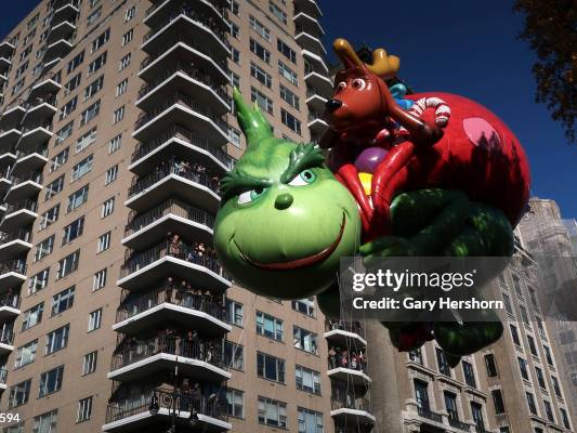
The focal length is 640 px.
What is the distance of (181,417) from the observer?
24.1 m

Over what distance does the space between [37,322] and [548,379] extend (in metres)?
36.5

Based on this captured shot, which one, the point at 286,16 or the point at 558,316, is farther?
the point at 286,16

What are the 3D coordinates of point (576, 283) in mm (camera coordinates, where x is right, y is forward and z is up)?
(4872, 10860, -1126)

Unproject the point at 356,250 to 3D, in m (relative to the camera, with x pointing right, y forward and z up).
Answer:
(0.74, 6.91, -0.37)

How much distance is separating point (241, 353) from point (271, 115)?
16.3 m

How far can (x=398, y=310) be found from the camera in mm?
7243

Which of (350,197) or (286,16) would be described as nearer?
(350,197)

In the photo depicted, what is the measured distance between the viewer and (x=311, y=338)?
33862 mm

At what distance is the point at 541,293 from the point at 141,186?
24.2 m

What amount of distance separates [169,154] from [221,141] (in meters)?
3.41

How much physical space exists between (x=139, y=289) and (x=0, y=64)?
1495 inches

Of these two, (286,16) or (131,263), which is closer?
(131,263)

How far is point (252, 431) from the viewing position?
91.8 ft

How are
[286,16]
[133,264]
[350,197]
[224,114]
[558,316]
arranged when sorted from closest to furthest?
[350,197] < [558,316] < [133,264] < [224,114] < [286,16]

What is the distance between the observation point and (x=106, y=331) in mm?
29177

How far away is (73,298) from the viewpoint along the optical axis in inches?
1285

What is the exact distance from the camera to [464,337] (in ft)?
24.6

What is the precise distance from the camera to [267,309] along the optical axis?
32208 mm

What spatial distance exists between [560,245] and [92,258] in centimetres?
2675

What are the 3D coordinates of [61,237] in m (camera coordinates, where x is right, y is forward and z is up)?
(-13.02, 36.40, -1.21)

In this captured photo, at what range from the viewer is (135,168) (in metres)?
32.7

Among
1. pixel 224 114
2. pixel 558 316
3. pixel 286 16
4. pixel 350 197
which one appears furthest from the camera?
pixel 286 16
